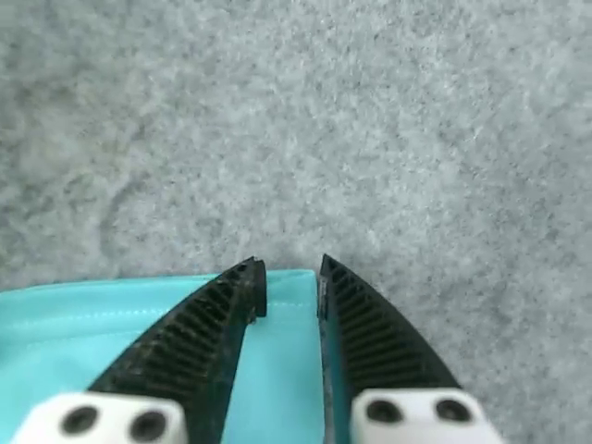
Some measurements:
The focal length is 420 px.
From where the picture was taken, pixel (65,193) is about 0.13 m away.
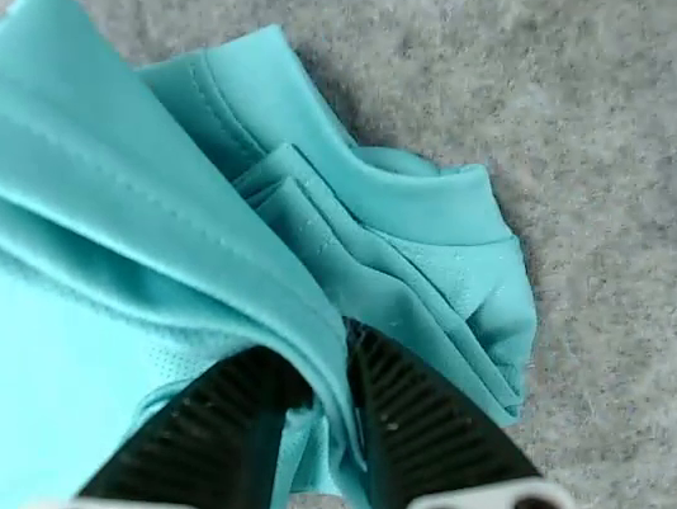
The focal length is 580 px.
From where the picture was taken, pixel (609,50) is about 0.16 m away.
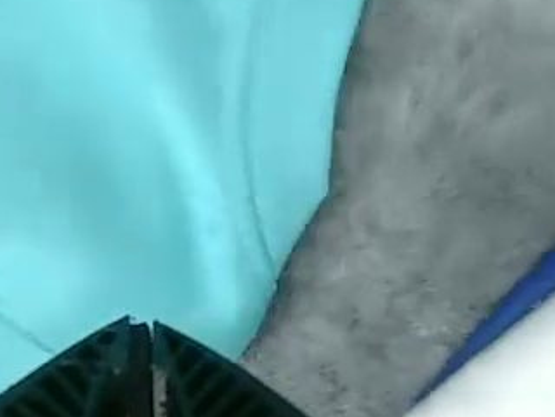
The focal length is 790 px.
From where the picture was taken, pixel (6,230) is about 0.19 m away.
